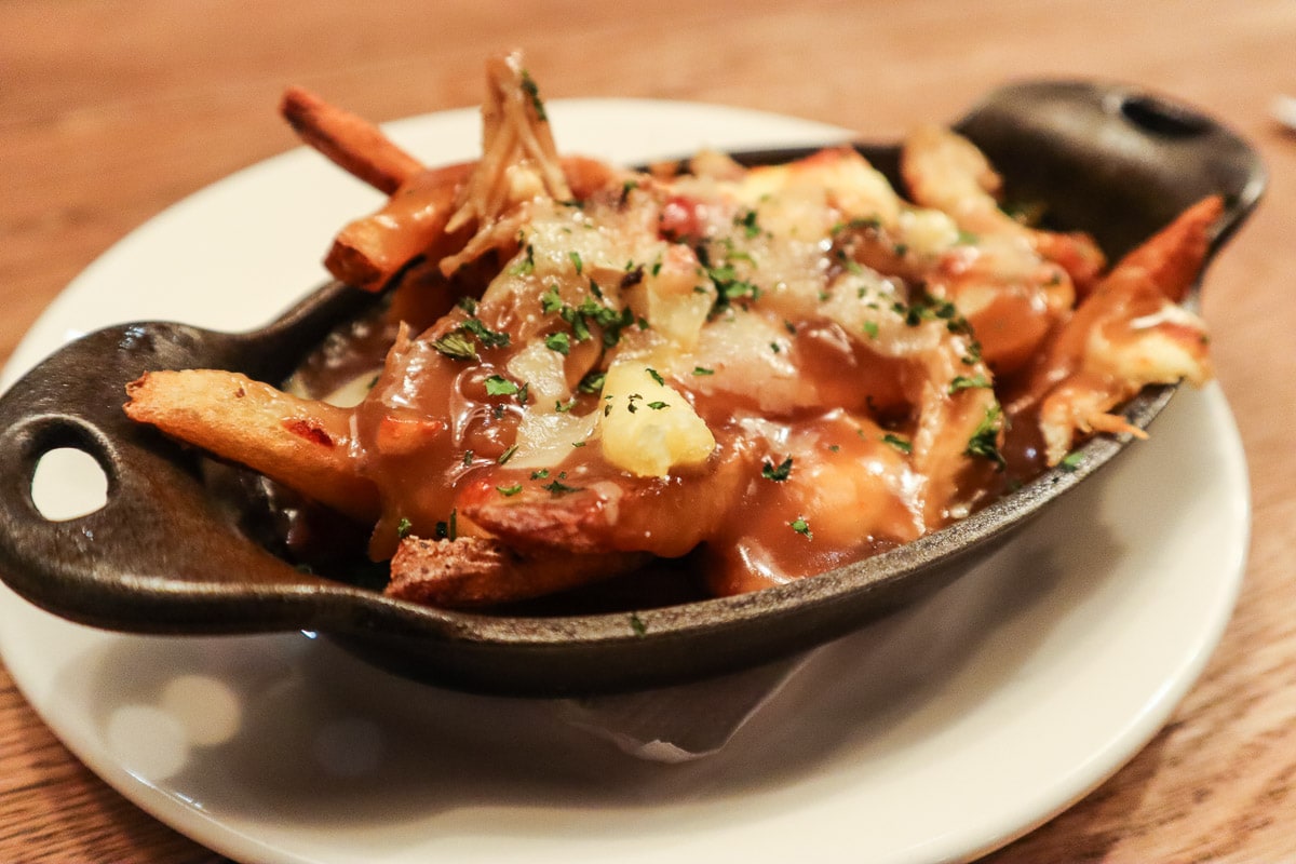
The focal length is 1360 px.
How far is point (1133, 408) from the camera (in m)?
0.253
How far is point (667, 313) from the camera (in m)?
0.243
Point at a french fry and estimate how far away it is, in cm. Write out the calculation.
Pixel: (494, 572)
Endpoints: (393, 576), (649, 557)
Size in pixels = √((649 − 393)² + (576 − 557)²) = 257 px
True size ≈ 4.0 cm
Depth = focal length × true size ÷ size in pixels = 1360 × 4.0 ÷ 257 = 21.2 cm
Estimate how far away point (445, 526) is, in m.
0.221
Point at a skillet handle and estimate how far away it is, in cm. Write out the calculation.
Pixel: (1114, 158)
Endpoints: (955, 124), (1261, 192)
Size in pixels = √((1261 − 955)² + (192 − 124)²) = 313 px
True size ≈ 7.3 cm
Depth = focal length × true size ÷ size in pixels = 1360 × 7.3 ÷ 313 = 31.7 cm
